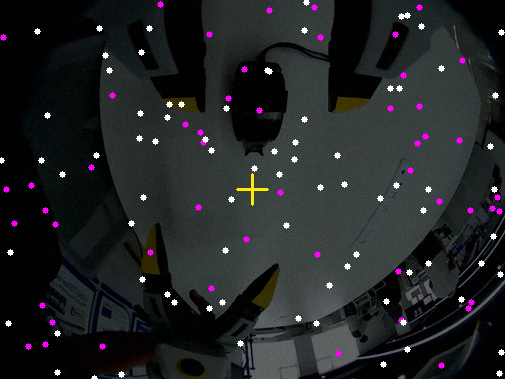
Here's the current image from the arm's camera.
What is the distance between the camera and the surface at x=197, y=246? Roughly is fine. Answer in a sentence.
Relative to the camera, the surface at x=197, y=246 sits at a depth of 34 centimetres.
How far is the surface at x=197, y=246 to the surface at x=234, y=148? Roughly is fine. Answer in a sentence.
The real-world distance between the surface at x=197, y=246 and the surface at x=234, y=148 is approximately 25 centimetres.
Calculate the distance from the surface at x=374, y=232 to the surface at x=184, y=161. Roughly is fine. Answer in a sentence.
Going straight from the surface at x=374, y=232 to the surface at x=184, y=161 covers 49 centimetres.
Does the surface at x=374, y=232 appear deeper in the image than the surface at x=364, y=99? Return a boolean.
true
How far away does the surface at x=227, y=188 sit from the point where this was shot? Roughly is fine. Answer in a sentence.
The surface at x=227, y=188 appears at a camera distance of 26 centimetres.
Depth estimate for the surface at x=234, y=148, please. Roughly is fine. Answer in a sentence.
Relative to the camera, the surface at x=234, y=148 sits at a depth of 22 centimetres.
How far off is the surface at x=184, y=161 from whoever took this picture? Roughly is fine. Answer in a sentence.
The distance between the lens and the surface at x=184, y=161 is 22 centimetres.
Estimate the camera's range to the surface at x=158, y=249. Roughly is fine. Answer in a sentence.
The distance between the lens and the surface at x=158, y=249 is 12 centimetres.
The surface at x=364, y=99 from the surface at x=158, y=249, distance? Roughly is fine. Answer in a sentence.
The surface at x=364, y=99 and the surface at x=158, y=249 are 20 centimetres apart.
